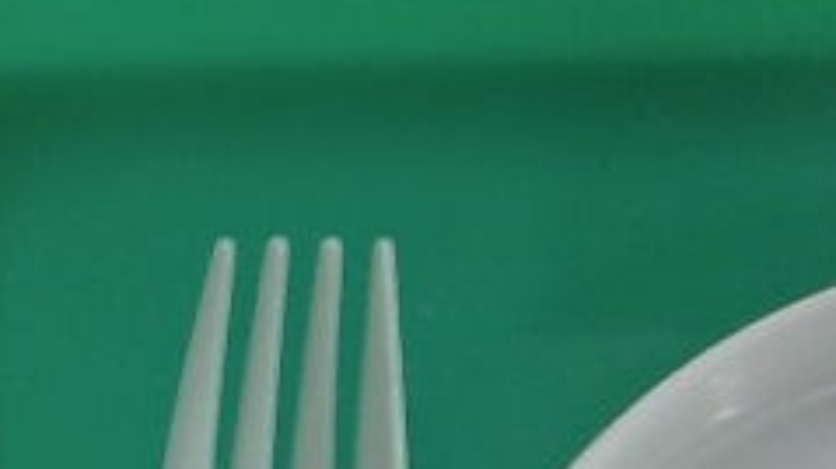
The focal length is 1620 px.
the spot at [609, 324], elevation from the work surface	0 mm
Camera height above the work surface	228 mm
